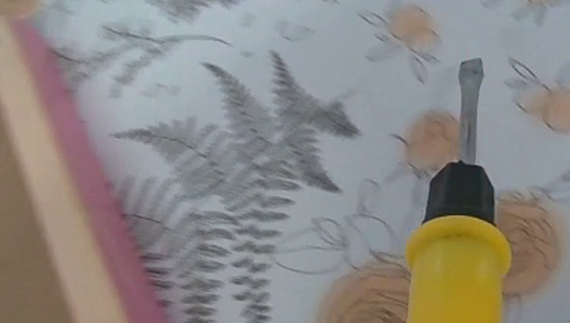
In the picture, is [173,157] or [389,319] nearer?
[389,319]

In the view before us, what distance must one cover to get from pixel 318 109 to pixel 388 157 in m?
0.03

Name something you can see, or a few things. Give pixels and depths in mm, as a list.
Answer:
- yellow-handled screwdriver [452,313]: 95 mm

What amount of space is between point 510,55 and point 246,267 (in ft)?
0.34

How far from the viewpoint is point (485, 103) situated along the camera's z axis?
180 mm

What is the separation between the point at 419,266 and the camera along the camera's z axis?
4.23 inches

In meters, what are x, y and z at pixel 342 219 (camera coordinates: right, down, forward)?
(0.018, 0.017, 0.188)

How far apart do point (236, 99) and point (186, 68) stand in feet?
0.09

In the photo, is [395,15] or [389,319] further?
[395,15]

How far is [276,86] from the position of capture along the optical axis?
22.0 cm

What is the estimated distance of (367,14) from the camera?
21.4 centimetres

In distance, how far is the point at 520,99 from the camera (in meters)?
0.17

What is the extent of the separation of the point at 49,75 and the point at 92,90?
0.02 m

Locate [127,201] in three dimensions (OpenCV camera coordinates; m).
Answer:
(-0.053, 0.014, 0.232)

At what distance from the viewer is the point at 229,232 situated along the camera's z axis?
206mm

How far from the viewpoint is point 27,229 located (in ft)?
0.80

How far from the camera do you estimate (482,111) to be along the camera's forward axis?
0.588ft

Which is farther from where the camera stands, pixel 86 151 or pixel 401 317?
pixel 86 151
